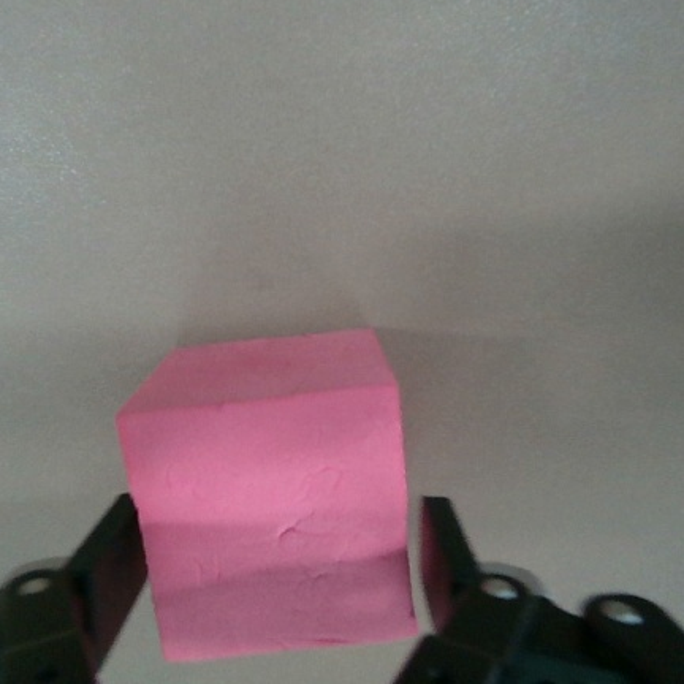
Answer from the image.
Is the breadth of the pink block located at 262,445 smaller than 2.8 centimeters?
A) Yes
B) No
B
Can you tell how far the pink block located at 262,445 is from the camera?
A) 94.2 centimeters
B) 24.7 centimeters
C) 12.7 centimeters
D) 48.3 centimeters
C
